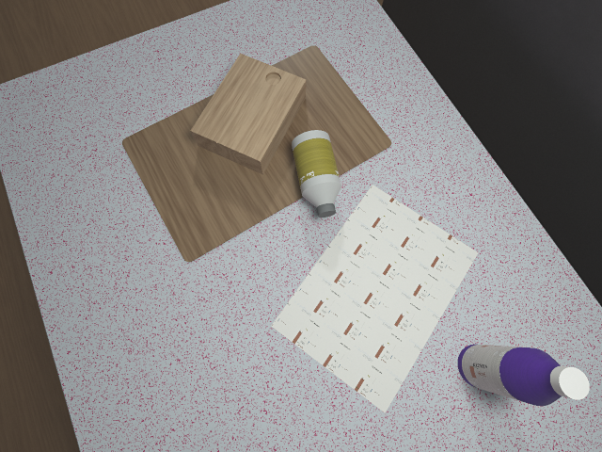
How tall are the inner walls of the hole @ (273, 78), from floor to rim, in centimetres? 0.6
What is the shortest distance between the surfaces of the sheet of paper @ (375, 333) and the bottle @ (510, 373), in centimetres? 5.0
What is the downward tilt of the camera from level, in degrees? 73
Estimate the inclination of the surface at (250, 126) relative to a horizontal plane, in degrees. 0
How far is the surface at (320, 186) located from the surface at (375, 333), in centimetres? 24.5
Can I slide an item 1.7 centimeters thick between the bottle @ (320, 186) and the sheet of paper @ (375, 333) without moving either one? yes
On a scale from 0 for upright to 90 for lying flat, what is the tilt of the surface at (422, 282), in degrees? 90
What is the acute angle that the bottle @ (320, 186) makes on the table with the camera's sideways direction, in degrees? 79
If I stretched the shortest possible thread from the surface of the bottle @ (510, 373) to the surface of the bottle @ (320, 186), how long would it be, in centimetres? 28.6
